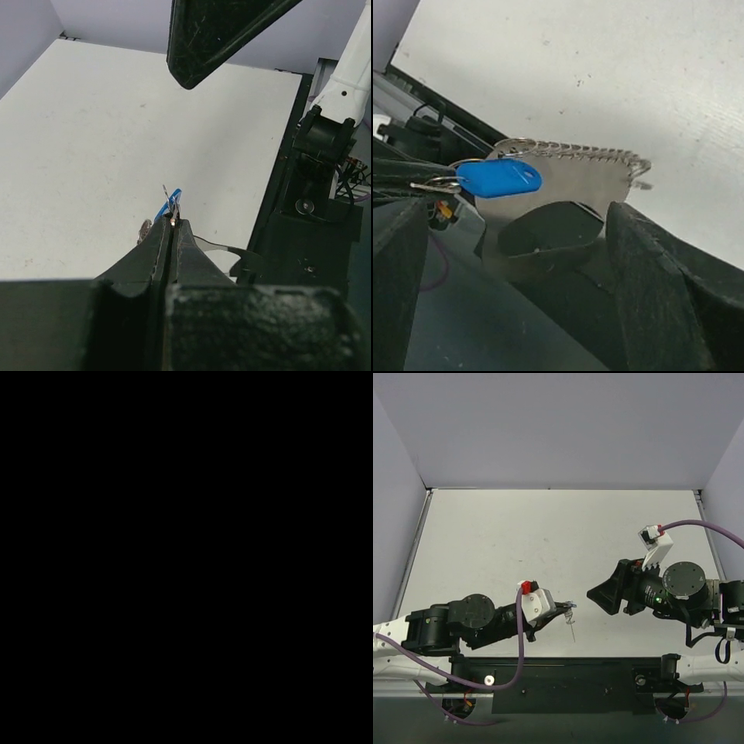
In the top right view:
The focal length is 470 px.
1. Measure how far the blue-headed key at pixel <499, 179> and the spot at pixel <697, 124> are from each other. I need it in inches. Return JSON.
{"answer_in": 13.7}
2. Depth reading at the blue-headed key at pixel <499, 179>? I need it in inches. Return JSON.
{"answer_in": 8.7}
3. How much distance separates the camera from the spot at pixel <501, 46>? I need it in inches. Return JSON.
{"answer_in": 25.9}
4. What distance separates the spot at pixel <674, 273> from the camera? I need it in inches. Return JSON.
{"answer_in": 3.5}
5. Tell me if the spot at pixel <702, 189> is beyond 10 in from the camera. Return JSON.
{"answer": true}
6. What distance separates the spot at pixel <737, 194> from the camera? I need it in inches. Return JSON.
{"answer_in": 19.1}
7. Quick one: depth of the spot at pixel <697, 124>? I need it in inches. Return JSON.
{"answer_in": 20.2}
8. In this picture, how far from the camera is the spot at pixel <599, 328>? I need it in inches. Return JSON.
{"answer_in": 21.4}
